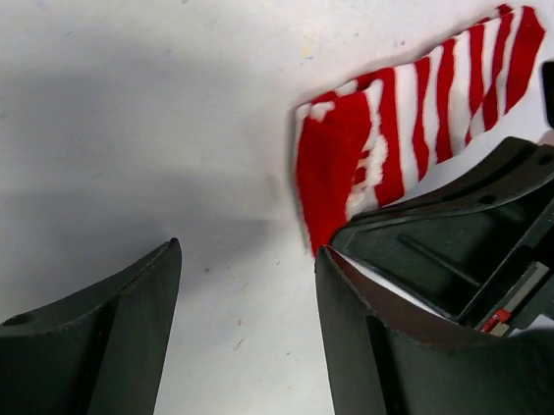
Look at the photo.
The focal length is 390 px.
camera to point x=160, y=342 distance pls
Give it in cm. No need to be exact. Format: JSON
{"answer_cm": 12}
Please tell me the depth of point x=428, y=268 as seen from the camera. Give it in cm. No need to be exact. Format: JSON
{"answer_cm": 21}
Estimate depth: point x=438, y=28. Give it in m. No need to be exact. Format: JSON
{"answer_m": 0.23}
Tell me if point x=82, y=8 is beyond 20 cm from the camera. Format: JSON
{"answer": false}
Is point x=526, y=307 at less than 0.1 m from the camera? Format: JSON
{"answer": false}
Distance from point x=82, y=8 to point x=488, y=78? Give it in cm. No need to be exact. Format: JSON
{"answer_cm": 26}
